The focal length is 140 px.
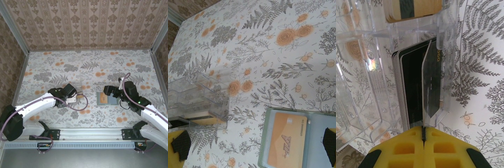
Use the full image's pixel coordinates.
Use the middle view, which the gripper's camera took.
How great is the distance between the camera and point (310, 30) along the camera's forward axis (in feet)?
0.913

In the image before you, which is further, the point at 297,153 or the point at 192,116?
the point at 192,116

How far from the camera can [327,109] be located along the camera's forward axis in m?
0.210

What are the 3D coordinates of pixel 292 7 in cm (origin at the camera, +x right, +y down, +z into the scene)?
(10.0, -18.7, 32.9)

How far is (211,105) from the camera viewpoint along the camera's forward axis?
0.300 m

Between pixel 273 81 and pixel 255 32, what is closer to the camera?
pixel 273 81

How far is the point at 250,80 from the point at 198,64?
0.256 meters

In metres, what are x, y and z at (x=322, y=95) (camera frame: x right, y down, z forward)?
(0.116, 0.019, 0.220)

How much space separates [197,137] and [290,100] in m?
0.258

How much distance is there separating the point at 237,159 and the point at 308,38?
27.8 centimetres

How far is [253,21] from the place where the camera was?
1.304 ft

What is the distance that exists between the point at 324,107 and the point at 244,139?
0.160 meters

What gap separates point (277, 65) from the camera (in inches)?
11.51

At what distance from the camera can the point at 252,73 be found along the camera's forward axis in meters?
0.326

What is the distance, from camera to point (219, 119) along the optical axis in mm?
299

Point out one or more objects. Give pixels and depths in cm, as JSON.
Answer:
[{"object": "card holder", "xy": [316, 140], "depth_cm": 19.7}, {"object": "desk", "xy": [311, 52], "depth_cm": 26.0}, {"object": "tan-orange credit card", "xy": [288, 140], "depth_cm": 21.6}]

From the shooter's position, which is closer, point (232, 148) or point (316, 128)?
point (316, 128)

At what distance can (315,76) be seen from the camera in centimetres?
23.8
